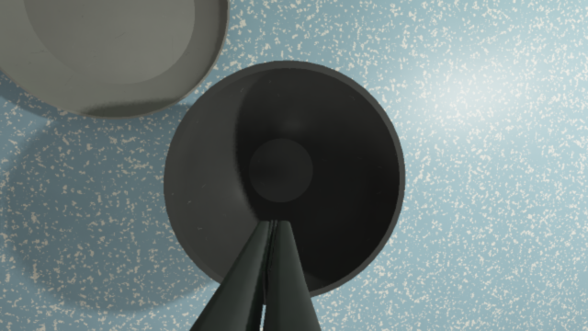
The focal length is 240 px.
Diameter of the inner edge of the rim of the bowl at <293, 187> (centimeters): 15.3 centimetres
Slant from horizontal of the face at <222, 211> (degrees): 56°
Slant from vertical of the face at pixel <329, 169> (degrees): 47°
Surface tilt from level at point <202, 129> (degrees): 77°
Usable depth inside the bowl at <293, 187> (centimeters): 8.3 centimetres
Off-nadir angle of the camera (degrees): 11°
